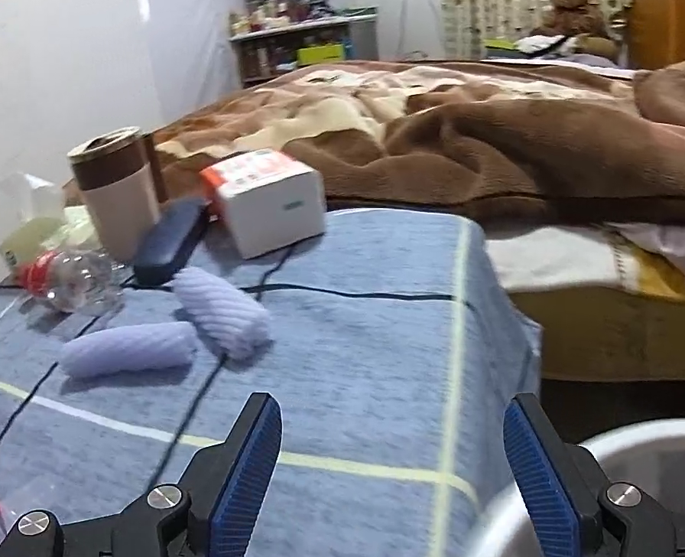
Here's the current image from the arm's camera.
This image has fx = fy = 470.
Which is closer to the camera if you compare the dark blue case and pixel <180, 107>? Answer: dark blue case
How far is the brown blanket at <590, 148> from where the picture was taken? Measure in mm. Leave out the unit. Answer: 553
